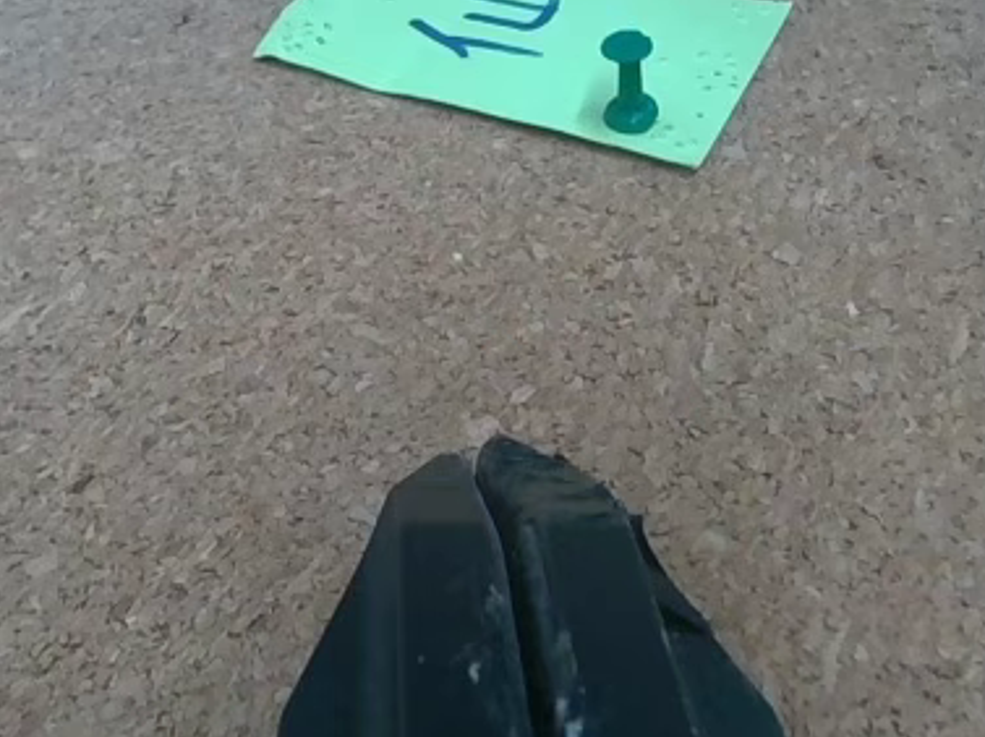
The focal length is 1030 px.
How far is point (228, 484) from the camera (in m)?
0.11
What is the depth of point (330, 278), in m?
0.13
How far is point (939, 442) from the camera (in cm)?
11.0
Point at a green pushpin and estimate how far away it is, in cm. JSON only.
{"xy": [625, 79], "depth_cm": 14.4}
